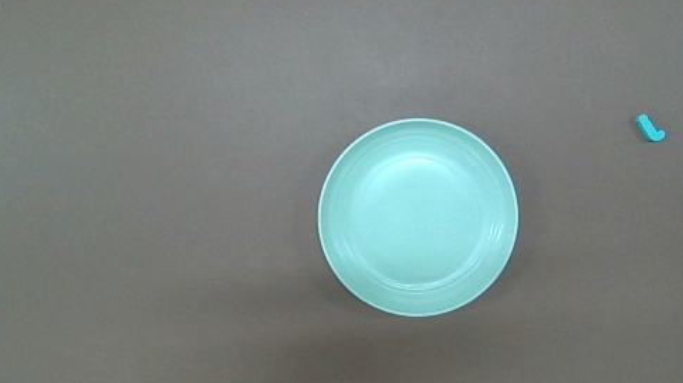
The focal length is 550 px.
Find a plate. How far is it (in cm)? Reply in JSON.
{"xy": [417, 200], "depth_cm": 55.9}
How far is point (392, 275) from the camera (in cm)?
56.5
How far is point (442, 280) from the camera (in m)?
0.564
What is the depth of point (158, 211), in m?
0.565
